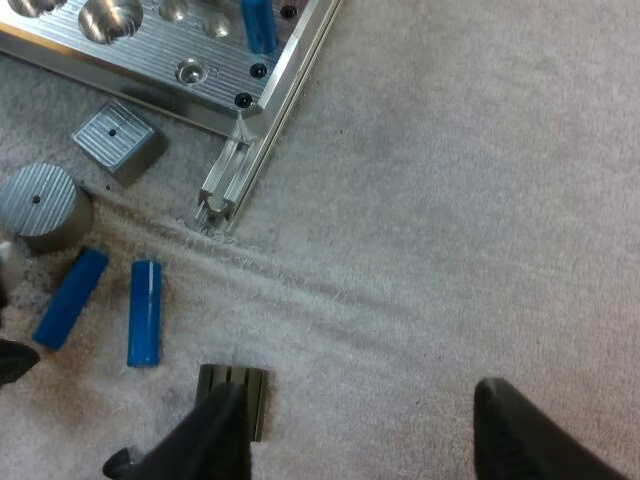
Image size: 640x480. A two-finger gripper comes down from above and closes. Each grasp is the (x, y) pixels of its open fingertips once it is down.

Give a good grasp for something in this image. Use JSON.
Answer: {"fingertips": [[79, 114], [171, 183]]}

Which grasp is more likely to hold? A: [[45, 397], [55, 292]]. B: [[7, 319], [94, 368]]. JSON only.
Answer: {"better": "B", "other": "slips"}

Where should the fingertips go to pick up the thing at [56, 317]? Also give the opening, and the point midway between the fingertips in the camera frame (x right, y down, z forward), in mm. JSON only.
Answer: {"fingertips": [[48, 288], [103, 311]], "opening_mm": 39, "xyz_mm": [-159, 31, 385]}

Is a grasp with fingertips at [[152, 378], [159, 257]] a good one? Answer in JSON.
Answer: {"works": true}

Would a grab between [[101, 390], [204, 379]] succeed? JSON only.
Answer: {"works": false, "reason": "misses"}

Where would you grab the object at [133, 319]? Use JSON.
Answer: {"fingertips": [[117, 317], [179, 314]]}

